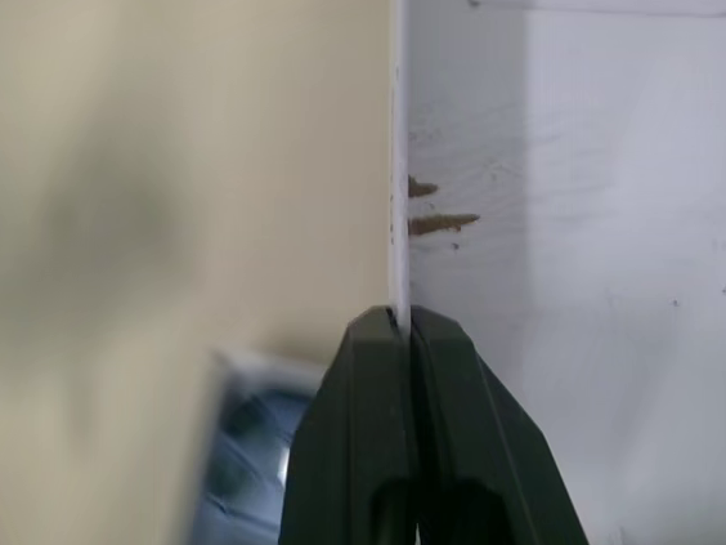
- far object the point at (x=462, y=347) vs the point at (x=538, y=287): the point at (x=538, y=287)
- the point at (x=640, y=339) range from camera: 12.6 cm
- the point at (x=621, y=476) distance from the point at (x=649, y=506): 0.9 cm
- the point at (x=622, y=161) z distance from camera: 13.7 cm
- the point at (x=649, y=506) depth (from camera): 11.8 cm
